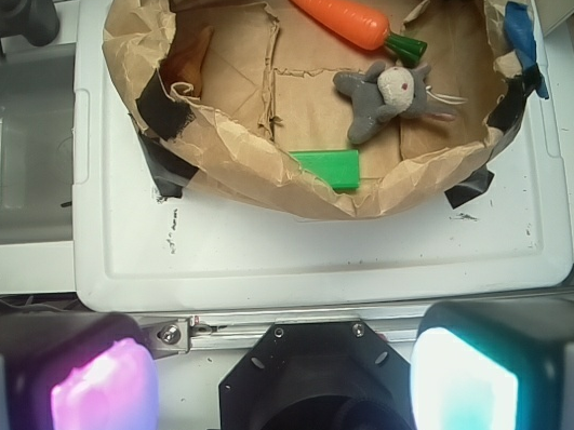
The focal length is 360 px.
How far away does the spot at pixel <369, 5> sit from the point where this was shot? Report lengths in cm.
~30.2cm
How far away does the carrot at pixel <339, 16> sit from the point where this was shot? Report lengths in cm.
~28.1cm
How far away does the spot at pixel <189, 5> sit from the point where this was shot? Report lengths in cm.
~29.4cm
